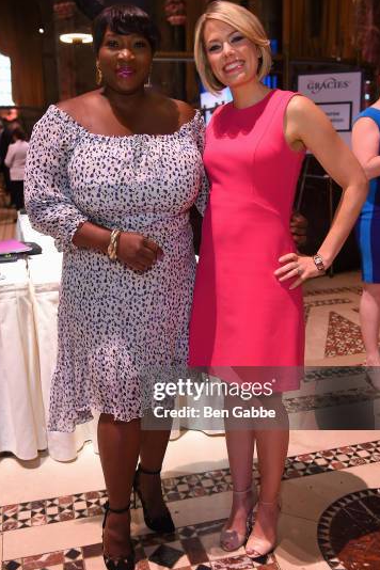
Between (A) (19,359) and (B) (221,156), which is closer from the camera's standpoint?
(B) (221,156)

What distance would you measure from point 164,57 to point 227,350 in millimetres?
4266

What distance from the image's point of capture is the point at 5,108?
19679 millimetres

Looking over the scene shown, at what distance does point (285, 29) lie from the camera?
8.37m

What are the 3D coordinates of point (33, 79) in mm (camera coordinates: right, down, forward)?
(-4921, -6466, 18712)

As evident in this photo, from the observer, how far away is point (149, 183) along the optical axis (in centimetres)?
161

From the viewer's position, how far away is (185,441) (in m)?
2.71

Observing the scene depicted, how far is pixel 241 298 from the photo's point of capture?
173 centimetres

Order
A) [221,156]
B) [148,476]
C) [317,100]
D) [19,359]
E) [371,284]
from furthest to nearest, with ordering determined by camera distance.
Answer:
[317,100], [371,284], [19,359], [148,476], [221,156]

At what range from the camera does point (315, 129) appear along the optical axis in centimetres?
160

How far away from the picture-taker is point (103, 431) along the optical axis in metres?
1.74

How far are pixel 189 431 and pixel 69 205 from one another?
1510 mm

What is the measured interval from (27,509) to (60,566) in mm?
375

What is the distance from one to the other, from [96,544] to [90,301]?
896 millimetres

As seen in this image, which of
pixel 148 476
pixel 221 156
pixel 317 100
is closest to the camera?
pixel 221 156

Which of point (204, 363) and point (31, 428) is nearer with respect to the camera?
point (204, 363)

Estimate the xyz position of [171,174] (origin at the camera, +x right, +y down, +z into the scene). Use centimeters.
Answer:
(-5, -31, 164)

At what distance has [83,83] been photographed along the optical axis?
13577mm

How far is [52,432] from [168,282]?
1117mm

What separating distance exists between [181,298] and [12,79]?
19.5 metres

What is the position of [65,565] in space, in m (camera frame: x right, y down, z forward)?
(-0.40, 0.91, 1.91)

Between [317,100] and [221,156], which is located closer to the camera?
[221,156]

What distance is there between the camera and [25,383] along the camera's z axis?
2422 mm
